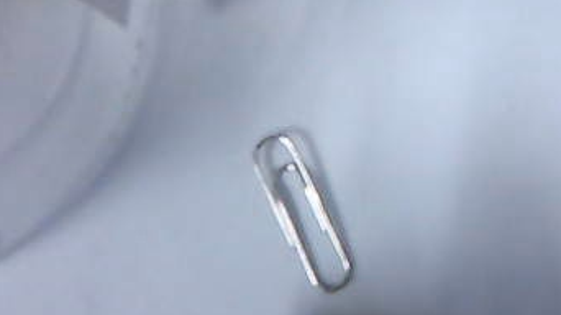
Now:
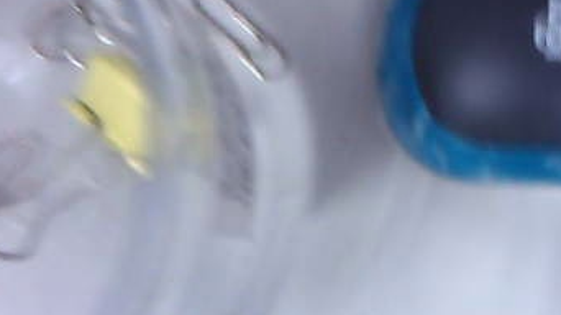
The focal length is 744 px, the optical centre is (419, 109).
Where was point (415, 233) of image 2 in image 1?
[345, 19]
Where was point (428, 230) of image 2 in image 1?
[361, 13]
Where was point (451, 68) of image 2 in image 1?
out of view
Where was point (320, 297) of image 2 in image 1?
[233, 107]
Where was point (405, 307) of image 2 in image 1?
[341, 108]
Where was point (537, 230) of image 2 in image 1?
out of view
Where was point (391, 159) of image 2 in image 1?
out of view
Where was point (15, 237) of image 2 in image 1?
out of view
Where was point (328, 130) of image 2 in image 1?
out of view
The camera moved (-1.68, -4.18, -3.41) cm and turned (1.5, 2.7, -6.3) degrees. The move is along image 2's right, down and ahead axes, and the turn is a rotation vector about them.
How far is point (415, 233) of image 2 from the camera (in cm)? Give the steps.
Same point in image 1: (345, 19)
Lens distortion: small
With the camera's turn undone = (345, 19) rotated by (-1.5, -2.7, 6.3) degrees = (319, 29)
Parallax in y = 29 - 233 = -204 px
Pixels from centre = 29 - 109 = -80 px
Depth = (focal length * move down - pixels from centre * move ahead) / parallax = (744 * (-4.18) - (-80) * (-3.41)) / (-204) = (-3109.92 - 272.8) / (-204) = -3382.72 / (-204) = 16.6 cm
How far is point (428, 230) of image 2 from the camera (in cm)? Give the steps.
Same point in image 1: (361, 13)
Lens distortion: small
With the camera's turn undone = (361, 13) rotated by (-1.5, -2.7, 6.3) degrees = (336, 25)
Parallax in y = 25 - 230 = -205 px
Pixels from centre = 25 - 109 = -84 px
Depth = (focal length * move down - pixels from centre * move ahead) / parallax = (744 * (-4.18) - (-84) * (-3.41)) / (-205) = (-3109.92 - 286.44) / (-205) = -3396.36 / (-205) = 16.6 cm
